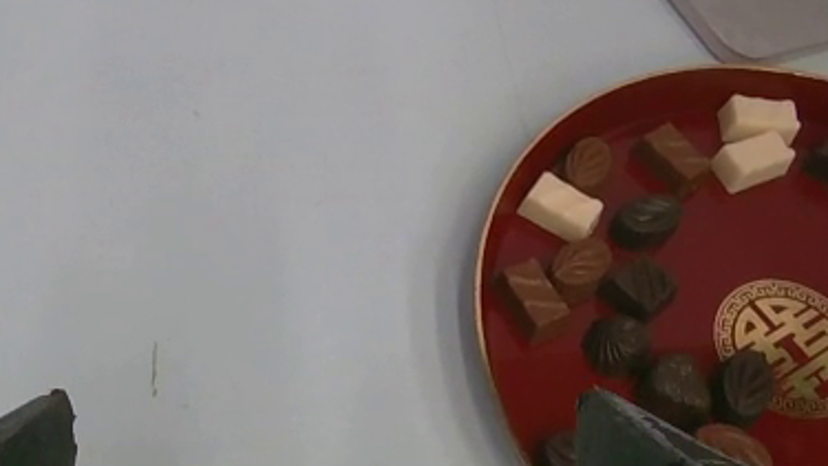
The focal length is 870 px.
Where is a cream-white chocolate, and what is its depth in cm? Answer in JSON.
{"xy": [749, 162], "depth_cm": 42.7}
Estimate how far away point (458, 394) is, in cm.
38.3
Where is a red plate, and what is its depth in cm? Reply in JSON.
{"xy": [813, 272], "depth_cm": 41.5}
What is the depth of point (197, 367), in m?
0.384
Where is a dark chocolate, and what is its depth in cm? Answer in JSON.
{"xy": [641, 288], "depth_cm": 39.3}
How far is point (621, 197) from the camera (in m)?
0.432
